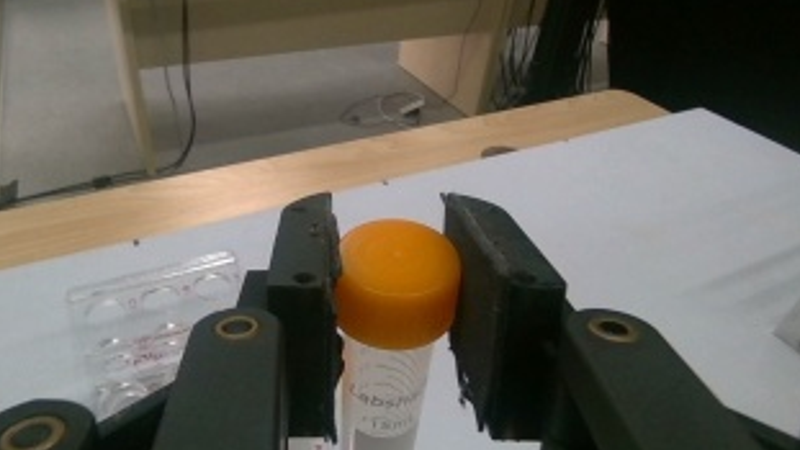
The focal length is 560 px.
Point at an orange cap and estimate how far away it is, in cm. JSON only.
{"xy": [397, 286], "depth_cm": 9.0}
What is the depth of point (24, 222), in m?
0.430
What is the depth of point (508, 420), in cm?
8.1
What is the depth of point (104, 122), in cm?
191.2
